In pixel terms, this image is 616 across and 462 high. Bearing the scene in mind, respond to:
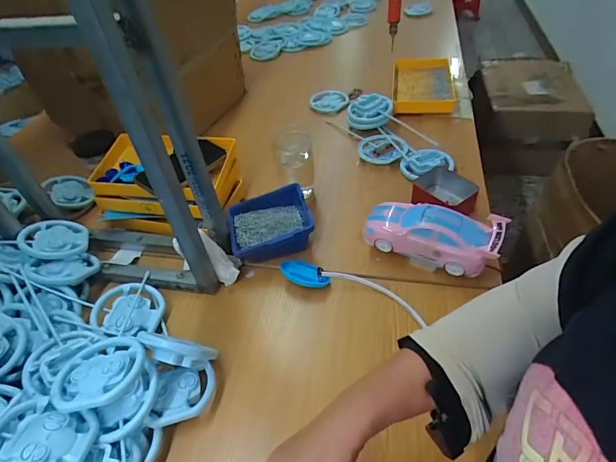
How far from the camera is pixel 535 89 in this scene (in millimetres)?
1530

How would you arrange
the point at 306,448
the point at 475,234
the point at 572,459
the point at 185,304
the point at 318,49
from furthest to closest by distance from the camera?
1. the point at 318,49
2. the point at 185,304
3. the point at 475,234
4. the point at 306,448
5. the point at 572,459

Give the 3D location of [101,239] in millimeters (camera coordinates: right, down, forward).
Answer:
(-368, 15, 701)

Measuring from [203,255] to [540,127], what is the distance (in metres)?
1.38

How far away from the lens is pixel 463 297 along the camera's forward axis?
0.60 meters

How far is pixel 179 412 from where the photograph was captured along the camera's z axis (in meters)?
0.48

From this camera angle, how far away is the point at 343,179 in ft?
2.54

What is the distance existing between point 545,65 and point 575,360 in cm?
157.4

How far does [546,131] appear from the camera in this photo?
1.46 m

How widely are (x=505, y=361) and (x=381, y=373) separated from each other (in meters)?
0.10

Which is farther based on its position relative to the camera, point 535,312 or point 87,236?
point 87,236

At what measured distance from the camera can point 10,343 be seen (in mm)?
528

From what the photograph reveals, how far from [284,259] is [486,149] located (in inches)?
43.59

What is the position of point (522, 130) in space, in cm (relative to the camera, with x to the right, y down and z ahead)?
(77.4, -36.5, 142.3)

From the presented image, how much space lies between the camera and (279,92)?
3.712ft

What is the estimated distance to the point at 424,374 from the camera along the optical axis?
335 mm

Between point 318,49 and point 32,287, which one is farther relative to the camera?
point 318,49

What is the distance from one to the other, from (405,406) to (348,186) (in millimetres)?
493

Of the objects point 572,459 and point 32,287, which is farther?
point 32,287

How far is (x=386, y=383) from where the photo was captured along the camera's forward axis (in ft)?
1.08

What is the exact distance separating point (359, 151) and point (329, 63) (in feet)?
1.32

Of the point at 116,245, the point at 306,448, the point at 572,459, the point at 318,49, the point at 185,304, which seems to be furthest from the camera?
the point at 318,49

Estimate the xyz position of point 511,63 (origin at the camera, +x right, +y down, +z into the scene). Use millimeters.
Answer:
(763, -629, 1481)
